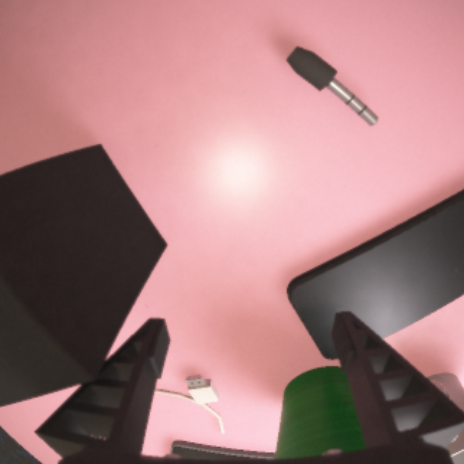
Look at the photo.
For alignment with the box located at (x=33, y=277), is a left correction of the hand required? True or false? true
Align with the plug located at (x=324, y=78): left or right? right
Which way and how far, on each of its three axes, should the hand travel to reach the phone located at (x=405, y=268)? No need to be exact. right: 9 centimetres; up: 0 centimetres; forward: 4 centimetres
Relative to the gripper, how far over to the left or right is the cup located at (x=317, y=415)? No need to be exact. right: 4 centimetres
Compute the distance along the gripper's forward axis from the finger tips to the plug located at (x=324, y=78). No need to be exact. 4 centimetres
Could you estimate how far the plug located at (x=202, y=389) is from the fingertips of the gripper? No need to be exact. 12 centimetres
